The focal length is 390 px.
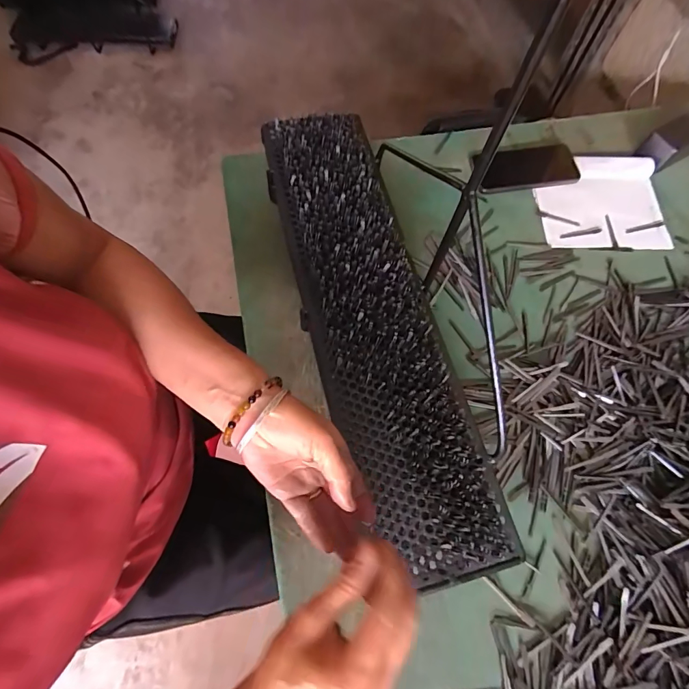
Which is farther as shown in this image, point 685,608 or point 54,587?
point 685,608

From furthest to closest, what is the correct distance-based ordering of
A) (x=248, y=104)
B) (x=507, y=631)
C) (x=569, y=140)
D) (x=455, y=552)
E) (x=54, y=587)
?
(x=248, y=104) → (x=569, y=140) → (x=507, y=631) → (x=455, y=552) → (x=54, y=587)

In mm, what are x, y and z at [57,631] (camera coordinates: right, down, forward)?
(-169, 169, 232)

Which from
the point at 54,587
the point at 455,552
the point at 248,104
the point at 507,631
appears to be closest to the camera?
the point at 54,587

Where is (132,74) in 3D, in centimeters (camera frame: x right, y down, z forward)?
(-90.7, -115.9, 169.2)

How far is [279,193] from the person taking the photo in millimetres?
545

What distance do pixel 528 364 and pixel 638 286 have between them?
0.229m

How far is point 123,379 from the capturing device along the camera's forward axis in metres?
0.299

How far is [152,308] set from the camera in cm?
33.2

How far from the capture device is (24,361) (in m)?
0.229

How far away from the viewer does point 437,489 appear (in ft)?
1.274

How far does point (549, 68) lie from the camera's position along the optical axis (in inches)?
51.68

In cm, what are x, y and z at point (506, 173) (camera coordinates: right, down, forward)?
(28.2, -29.7, 68.7)

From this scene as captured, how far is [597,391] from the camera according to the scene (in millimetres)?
494

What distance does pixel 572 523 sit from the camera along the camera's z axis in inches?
17.51

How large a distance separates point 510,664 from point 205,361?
41.5cm

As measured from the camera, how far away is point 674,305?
0.559 metres

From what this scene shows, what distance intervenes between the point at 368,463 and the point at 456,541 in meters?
0.105

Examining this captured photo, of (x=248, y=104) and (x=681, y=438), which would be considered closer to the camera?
(x=681, y=438)

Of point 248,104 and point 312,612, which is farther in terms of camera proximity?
point 248,104

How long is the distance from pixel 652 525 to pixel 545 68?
4.799 feet

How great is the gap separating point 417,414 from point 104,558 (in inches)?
11.43

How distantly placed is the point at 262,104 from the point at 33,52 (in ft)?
3.529
